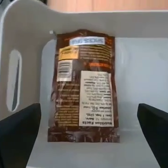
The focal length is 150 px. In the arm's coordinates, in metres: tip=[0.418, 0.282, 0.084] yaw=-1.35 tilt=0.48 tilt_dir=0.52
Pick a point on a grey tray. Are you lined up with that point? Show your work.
Grey tray: pixel (24, 32)
Where the gripper would land: (93, 108)
Gap right in the picture ~ -0.066 m
Gap up in the picture ~ 0.076 m
Picture right, in the arm's axes = (cos(yaw), sin(yaw)) = (cos(-1.35), sin(-1.35)) = (0.219, -0.976)
Picture up, in the arm's axes = (-sin(yaw), cos(yaw)) = (0.976, 0.219)
Move = gap right * picture right + gap up * picture up = -0.066 * (0.219, -0.976) + 0.076 * (0.976, 0.219) = (0.060, 0.081) m
New position = tip + move = (0.418, 0.282) + (0.060, 0.081) = (0.478, 0.363) m
Length of the move = sqrt(0.060**2 + 0.081**2) = 0.101 m
Lined up (within 0.02 m)? 0.101 >= 0.02, so no
